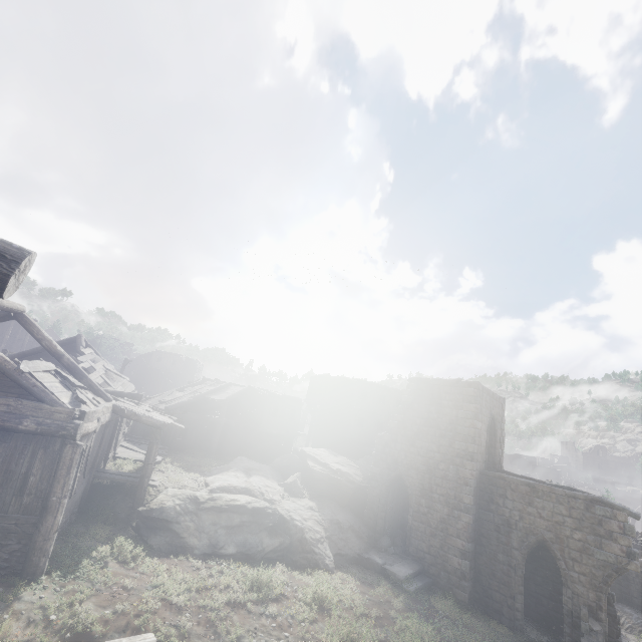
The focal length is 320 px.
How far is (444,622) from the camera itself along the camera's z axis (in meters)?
12.6

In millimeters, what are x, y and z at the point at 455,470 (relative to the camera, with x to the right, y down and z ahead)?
(7185, 7986, 17094)

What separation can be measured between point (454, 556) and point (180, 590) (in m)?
13.0

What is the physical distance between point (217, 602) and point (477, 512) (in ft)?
43.9

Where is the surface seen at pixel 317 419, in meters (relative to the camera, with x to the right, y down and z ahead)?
(-0.40, 11.23, 36.47)

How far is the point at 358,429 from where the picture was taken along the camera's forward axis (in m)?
32.2

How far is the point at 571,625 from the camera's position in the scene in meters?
13.4

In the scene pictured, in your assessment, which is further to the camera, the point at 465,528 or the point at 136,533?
the point at 465,528

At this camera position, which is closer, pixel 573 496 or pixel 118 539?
pixel 118 539

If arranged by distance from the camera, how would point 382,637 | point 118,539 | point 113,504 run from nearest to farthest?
point 382,637, point 118,539, point 113,504

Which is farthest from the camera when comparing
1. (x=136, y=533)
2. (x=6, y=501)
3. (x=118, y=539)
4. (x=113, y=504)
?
(x=113, y=504)

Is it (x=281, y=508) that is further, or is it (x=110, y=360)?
(x=110, y=360)

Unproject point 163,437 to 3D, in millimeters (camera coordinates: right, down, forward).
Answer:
(-12135, 8976, 24656)

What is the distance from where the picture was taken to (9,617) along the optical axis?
7.20 metres

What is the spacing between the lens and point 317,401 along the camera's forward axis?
113 feet

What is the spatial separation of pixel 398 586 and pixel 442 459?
246 inches

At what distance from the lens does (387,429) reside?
20.2 metres

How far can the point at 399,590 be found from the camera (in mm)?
14508

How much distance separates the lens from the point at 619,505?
13.7m

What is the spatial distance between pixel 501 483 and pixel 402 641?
9.30 m

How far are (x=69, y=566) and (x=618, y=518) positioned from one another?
66.7ft

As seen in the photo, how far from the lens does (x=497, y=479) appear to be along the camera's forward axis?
1673cm

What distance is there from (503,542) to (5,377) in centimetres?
2127
